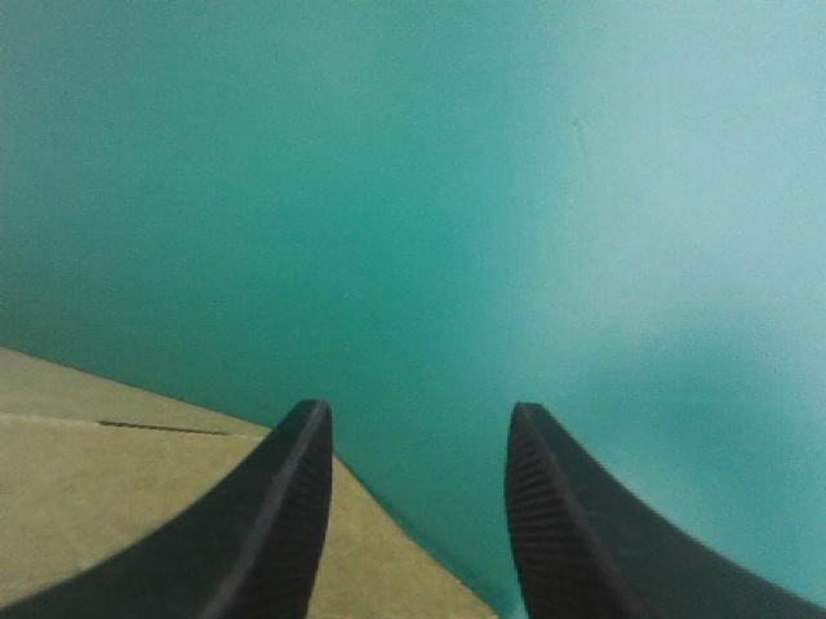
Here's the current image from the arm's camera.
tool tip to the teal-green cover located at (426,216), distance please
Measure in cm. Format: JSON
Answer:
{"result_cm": 16.3}
